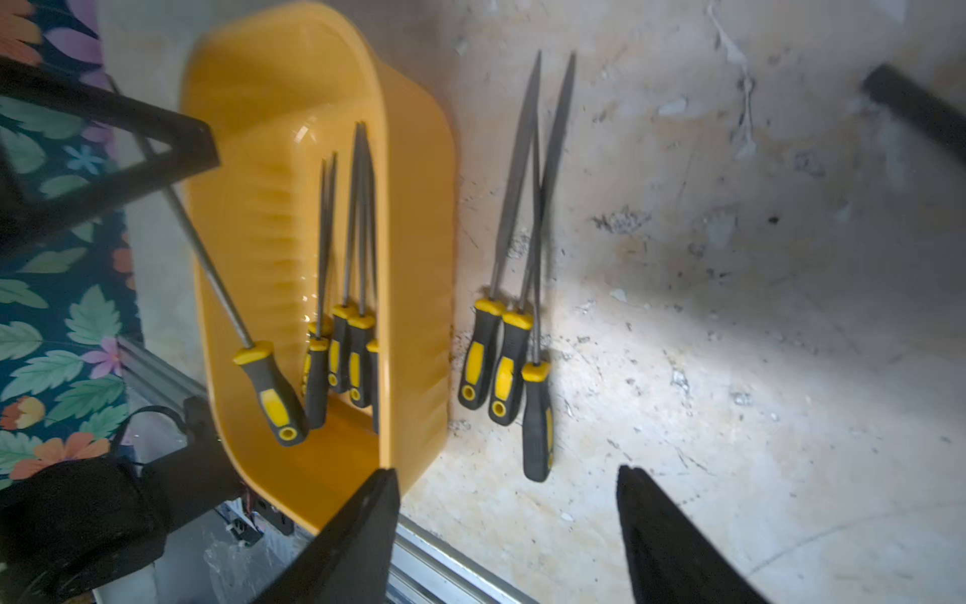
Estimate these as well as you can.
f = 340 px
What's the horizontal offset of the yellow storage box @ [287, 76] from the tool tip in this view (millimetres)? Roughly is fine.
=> left 124 millimeters
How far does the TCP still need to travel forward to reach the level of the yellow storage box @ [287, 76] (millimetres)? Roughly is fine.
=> 163 millimeters
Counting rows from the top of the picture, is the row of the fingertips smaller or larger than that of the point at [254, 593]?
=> smaller
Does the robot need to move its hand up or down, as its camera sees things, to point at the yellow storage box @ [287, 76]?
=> up
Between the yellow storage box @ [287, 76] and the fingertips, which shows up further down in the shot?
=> the fingertips
